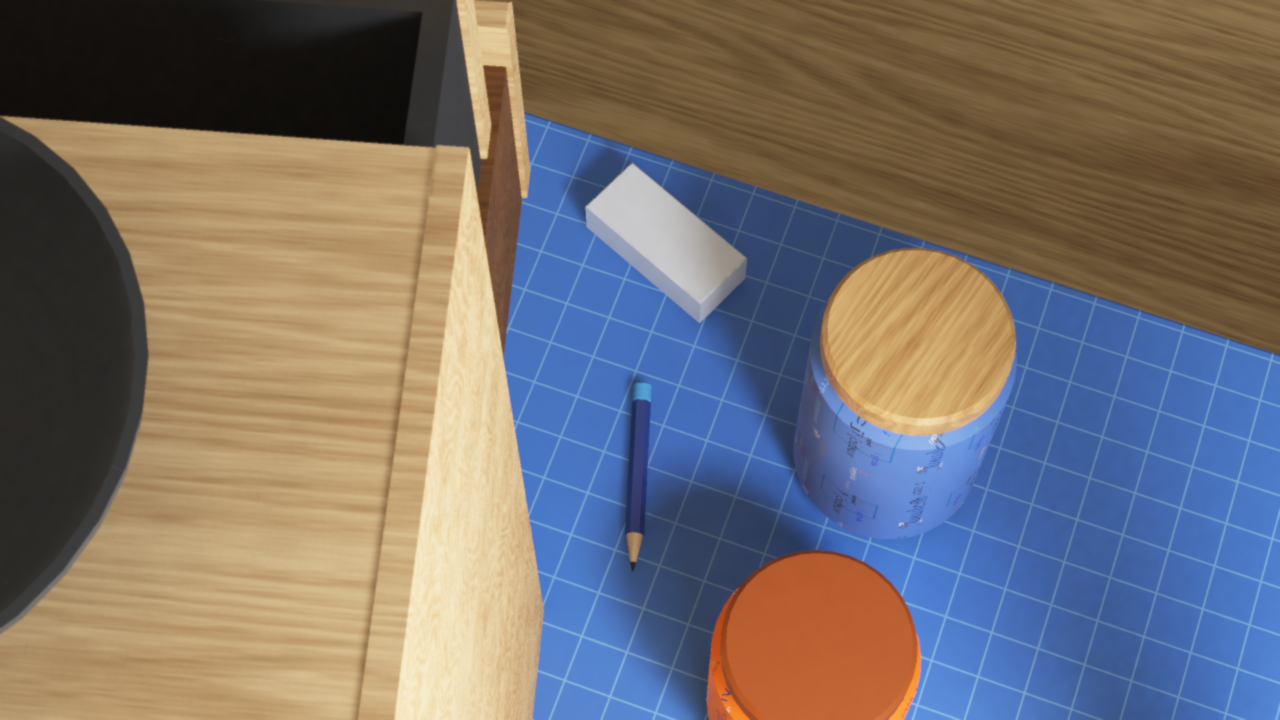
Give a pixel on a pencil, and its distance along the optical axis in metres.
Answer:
(638,468), 0.941 metres

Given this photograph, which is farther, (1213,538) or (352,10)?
(1213,538)

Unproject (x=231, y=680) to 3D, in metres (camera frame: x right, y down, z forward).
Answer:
(-0.093, 0.073, 0.492)

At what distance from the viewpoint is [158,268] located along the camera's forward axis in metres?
0.532

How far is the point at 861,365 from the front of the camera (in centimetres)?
82.1

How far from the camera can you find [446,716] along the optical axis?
0.590 meters

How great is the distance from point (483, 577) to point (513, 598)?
112mm

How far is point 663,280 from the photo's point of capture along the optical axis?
3.181 feet

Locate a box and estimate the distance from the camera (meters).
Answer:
(666, 242), 0.967 meters

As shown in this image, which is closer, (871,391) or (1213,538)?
(871,391)

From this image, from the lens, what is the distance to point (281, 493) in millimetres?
509

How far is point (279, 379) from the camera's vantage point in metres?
0.521

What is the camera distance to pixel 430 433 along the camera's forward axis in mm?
515

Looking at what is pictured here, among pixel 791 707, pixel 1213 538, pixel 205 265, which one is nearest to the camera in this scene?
pixel 205 265

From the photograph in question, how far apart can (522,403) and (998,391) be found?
235 millimetres

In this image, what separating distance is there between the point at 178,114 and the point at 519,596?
22.9 centimetres

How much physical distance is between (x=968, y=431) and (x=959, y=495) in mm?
85

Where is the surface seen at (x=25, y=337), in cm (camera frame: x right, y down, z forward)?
(-14.7, -0.5, 51.9)

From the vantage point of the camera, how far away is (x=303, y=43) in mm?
620
